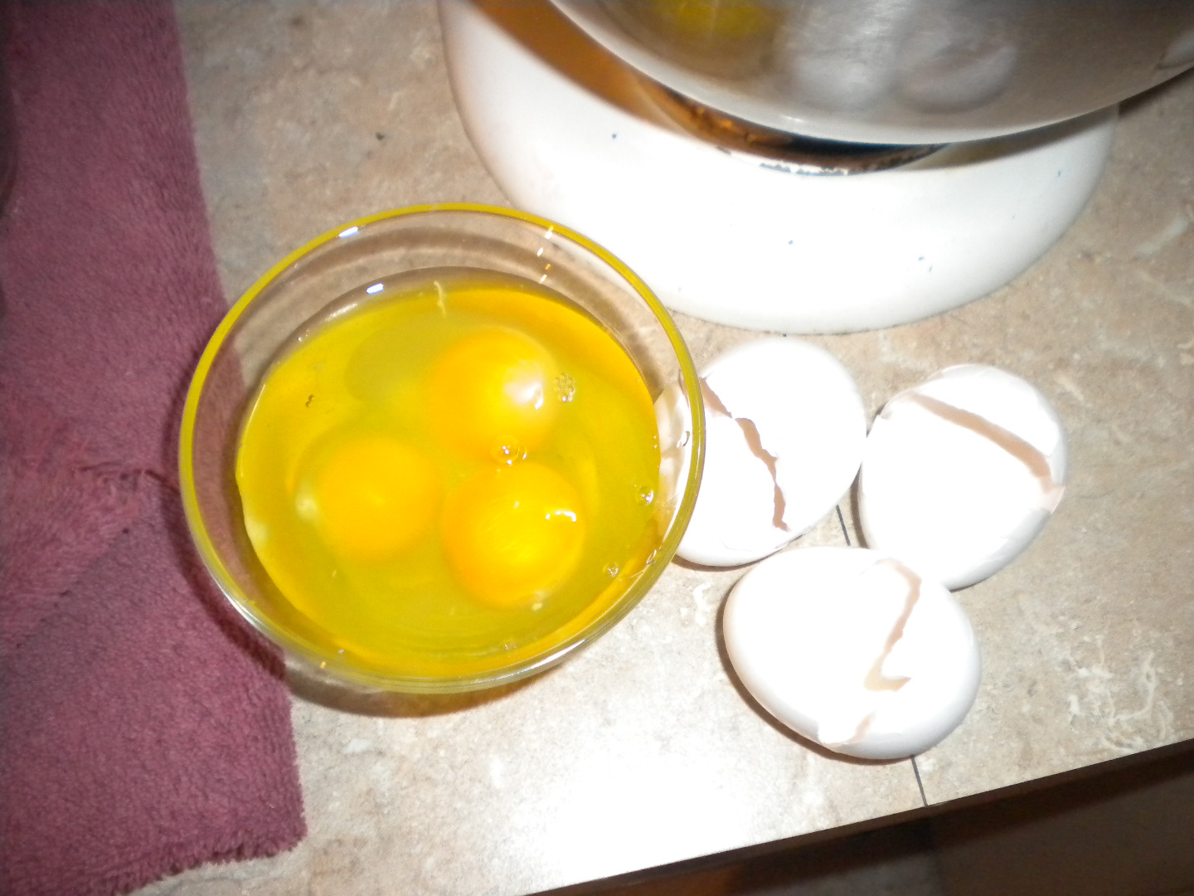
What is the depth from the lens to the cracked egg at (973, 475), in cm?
27.9
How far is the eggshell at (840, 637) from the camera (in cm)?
26.5
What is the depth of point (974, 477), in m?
0.257
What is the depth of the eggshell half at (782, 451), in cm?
28.0
